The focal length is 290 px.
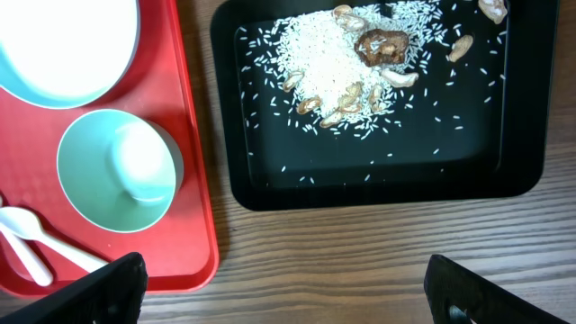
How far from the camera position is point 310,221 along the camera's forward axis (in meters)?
0.314

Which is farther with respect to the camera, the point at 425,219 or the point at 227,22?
the point at 425,219

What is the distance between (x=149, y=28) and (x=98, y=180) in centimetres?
16.7

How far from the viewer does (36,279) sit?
1.163ft

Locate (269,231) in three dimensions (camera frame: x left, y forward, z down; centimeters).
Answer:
(1.7, 32.1, 7.7)

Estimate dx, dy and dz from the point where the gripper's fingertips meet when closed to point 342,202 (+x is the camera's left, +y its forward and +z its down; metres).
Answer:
(-0.054, 0.181, 0.005)

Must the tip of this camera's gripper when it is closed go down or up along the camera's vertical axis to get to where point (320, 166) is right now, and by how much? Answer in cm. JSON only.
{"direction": "up", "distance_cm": 3.0}

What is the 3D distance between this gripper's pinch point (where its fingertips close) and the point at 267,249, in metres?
0.240

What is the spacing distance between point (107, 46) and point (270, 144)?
19.1 centimetres

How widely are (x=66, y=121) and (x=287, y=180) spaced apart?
251 millimetres

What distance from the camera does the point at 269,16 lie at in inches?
10.55

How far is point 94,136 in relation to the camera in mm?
294

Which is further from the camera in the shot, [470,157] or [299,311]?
[299,311]

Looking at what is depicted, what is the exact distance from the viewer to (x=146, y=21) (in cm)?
28.6

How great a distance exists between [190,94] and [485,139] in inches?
11.25

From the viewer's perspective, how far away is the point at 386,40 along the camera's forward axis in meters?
0.252

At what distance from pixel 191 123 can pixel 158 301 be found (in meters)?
0.226

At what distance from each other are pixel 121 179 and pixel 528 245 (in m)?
0.436

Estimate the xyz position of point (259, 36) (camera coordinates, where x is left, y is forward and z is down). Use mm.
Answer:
(24, 278, -119)

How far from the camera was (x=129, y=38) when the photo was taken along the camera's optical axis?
280 millimetres

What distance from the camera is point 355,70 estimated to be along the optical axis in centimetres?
26.9

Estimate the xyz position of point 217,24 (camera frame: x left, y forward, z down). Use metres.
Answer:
(0.058, 0.247, -0.116)

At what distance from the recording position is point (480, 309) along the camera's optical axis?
2.72 inches

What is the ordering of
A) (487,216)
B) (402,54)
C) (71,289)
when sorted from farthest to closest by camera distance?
(487,216) > (402,54) > (71,289)

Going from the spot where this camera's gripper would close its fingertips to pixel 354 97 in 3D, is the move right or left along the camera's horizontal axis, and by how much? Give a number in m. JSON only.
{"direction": "right", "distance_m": 0.064}

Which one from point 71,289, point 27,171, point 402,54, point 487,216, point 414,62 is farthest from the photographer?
point 27,171

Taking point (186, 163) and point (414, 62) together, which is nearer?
point (414, 62)
